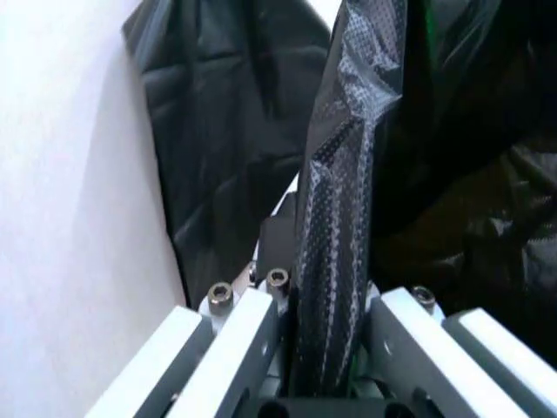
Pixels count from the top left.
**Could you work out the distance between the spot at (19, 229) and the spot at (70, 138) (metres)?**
0.078

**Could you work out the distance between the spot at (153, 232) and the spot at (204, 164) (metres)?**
0.090

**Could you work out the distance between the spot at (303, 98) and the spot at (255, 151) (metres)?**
0.091

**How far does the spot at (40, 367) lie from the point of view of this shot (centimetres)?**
28.9

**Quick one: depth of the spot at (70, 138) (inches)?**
11.0

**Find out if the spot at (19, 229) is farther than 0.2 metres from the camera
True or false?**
True

